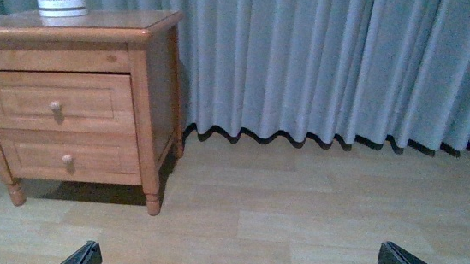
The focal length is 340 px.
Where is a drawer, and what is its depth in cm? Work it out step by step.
Location: (32, 101)
Endpoints: (55, 130), (56, 72)
Size in pixels = √((56 − 55)² + (130 − 72)²) = 58 px
Actual size ≈ 13.8 cm
Distance = focal length × actual size / size in pixels = 340 × 13.8 / 58 = 80.9 cm
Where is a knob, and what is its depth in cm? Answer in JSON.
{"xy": [54, 106], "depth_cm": 79.4}
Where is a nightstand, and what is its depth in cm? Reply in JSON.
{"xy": [75, 95], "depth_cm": 78.1}
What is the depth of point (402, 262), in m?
0.090
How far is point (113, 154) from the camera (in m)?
0.845
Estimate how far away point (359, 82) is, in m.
1.034
